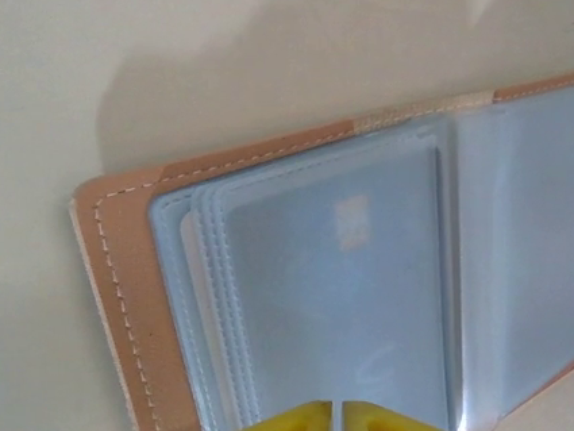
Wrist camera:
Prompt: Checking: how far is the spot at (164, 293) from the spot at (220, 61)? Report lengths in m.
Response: 0.043 metres

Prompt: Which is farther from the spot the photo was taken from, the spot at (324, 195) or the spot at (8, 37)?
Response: The spot at (324, 195)

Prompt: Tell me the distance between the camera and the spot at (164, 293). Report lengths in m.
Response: 0.097 metres

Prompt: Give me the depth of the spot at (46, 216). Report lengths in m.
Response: 0.090 metres

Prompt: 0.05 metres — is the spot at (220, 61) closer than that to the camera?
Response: Nope

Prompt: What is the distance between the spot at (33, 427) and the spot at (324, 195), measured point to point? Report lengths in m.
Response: 0.068 metres

